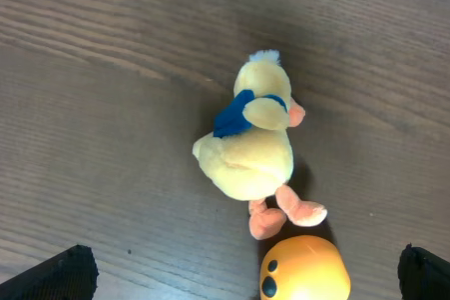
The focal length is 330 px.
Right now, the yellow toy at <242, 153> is 138 mm from the gripper tips.
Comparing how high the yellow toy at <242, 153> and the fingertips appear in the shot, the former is higher.
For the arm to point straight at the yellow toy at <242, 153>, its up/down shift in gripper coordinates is 31 mm down.
